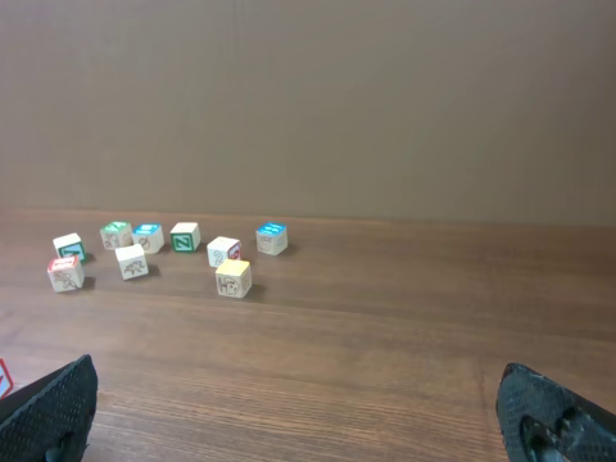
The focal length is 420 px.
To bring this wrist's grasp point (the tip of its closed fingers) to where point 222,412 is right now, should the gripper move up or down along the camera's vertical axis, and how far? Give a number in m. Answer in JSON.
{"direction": "down", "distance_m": 0.105}

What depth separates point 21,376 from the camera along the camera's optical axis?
0.359 m

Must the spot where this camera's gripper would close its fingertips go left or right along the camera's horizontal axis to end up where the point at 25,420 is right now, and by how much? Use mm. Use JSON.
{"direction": "left", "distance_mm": 46}

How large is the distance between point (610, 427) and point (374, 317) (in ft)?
1.175

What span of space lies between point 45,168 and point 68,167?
0.154ft

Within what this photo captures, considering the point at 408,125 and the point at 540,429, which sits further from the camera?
the point at 408,125

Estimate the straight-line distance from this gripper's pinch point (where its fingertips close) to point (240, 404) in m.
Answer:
0.257

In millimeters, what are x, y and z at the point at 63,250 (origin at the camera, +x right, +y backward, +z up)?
(-315, -526, -26)

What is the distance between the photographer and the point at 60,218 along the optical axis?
2.234 ft

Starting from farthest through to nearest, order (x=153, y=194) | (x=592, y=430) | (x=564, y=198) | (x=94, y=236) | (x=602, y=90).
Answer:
(x=153, y=194), (x=94, y=236), (x=564, y=198), (x=602, y=90), (x=592, y=430)

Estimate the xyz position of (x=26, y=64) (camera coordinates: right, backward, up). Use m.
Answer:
(-0.432, -0.620, 0.255)

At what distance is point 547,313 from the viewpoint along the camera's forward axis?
414mm

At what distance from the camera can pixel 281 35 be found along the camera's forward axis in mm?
543

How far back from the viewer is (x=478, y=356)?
1.194ft

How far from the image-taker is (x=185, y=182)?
664mm

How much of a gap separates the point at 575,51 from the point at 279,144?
0.388m

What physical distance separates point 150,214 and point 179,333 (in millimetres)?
333

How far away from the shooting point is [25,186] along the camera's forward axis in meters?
0.719

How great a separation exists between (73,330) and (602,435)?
0.457m

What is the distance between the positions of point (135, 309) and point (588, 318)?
458 mm

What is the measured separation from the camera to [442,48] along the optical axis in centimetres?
52.0

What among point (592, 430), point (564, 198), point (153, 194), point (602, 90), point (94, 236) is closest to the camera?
point (592, 430)

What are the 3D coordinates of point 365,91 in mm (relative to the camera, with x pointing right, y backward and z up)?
(76, -558, 186)

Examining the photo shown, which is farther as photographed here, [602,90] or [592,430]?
[602,90]

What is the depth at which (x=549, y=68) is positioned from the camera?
1.674ft

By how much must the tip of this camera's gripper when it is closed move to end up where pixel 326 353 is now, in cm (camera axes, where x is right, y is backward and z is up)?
(1.9, -27.8, -7.5)
